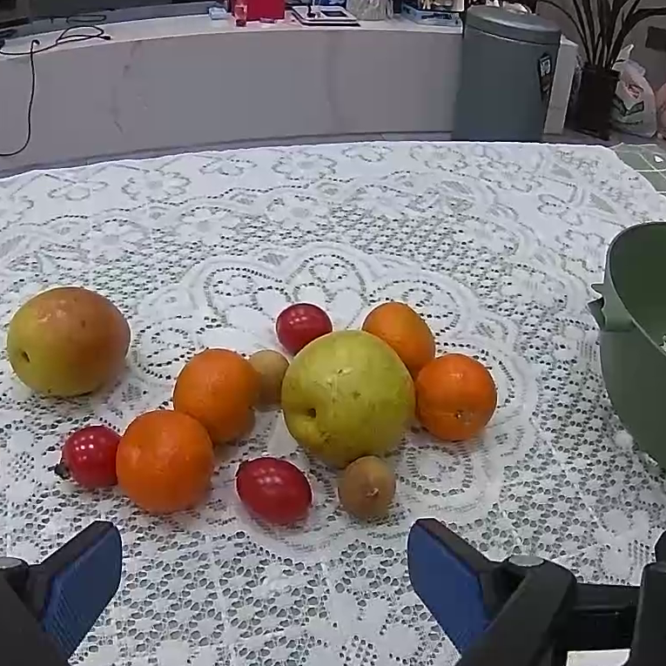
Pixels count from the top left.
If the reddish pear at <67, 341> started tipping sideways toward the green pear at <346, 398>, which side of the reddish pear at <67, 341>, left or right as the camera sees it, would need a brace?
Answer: right
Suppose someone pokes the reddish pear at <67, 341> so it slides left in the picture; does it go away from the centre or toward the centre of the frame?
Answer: away from the centre
